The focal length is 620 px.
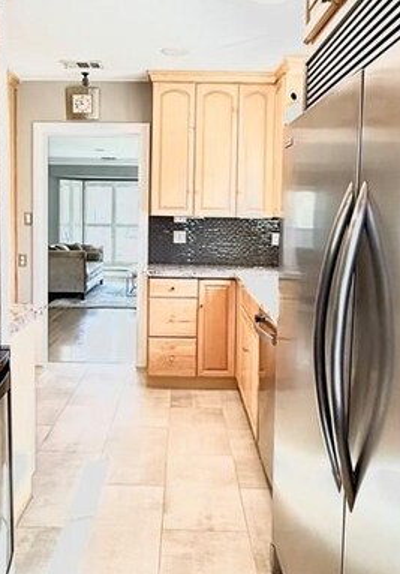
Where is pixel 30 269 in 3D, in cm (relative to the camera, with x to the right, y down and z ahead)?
(-160, -18, 566)

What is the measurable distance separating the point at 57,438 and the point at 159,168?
8.16 ft

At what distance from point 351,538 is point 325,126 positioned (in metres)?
1.02

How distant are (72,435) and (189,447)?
2.47ft

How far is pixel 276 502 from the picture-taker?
2396 millimetres

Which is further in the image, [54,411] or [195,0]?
[54,411]

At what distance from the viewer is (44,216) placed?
5.59m

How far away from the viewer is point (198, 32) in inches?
159

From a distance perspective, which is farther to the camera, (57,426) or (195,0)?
(57,426)

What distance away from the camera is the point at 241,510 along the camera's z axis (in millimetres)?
3050

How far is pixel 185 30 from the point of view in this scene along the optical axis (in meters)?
4.00

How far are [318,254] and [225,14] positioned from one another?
2.49 m

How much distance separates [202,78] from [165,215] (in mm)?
1211

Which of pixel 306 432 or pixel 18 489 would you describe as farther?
pixel 18 489

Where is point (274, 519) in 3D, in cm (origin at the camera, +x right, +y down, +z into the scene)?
(27, 87, 243)

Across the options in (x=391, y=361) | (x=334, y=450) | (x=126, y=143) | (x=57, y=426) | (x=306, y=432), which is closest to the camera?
(x=391, y=361)

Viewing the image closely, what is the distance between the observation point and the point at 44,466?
345cm

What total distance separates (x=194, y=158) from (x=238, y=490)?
9.78 ft

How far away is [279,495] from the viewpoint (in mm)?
2339

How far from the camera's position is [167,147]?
17.3 feet

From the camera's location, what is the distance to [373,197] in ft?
4.22

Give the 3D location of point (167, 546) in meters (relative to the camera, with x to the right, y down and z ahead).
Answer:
(-0.15, 1.09, 2.68)

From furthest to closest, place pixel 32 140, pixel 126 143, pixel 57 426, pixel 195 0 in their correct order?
pixel 126 143, pixel 32 140, pixel 57 426, pixel 195 0
